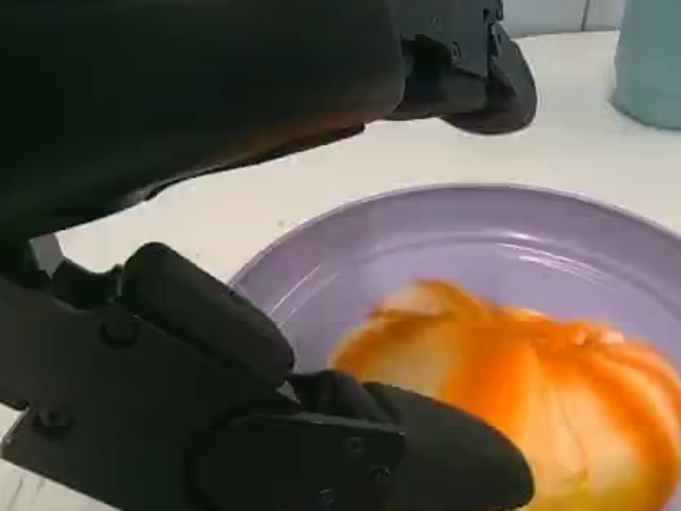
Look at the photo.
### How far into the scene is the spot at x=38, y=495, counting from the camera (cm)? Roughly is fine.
21 cm.

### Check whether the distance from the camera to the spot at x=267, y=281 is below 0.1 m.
No.

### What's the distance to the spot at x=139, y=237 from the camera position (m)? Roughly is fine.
0.32 m.

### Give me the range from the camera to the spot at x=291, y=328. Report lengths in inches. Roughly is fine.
10 in.

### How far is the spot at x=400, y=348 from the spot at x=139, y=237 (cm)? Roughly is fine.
18 cm.

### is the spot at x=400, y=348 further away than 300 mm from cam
No.

